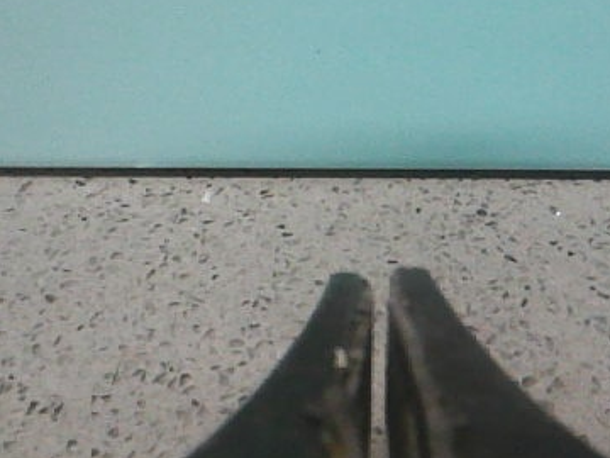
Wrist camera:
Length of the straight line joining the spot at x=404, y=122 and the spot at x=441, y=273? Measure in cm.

3.7 cm

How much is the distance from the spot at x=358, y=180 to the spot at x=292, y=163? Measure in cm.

1.7 cm

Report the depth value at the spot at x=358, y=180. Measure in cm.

21.2 cm

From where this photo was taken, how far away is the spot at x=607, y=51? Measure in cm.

17.8 cm

